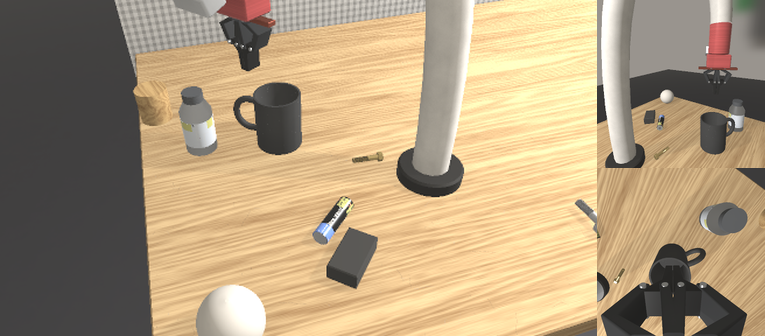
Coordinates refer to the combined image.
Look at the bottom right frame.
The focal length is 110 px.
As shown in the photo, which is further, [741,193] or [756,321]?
[756,321]

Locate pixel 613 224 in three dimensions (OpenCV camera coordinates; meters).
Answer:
(-0.149, -0.061, 0.223)

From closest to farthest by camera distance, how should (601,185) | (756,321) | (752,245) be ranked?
(601,185)
(752,245)
(756,321)

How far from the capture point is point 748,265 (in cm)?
27.0

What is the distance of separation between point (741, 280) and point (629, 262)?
0.926 feet

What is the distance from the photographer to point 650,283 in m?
0.28

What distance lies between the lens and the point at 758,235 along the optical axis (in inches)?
9.74

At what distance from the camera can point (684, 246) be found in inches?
9.77

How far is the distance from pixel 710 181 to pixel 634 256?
0.22 meters

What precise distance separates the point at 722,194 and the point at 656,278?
0.20 meters

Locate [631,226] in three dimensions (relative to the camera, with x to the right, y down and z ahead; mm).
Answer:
(-109, -55, 227)

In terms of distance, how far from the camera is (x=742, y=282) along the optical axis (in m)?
0.29

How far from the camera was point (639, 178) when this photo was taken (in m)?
0.20

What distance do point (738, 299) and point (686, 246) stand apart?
0.676 ft

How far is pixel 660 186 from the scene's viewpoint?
0.21 m

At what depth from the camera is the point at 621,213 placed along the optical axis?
21.7 cm

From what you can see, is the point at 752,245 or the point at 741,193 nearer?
the point at 741,193
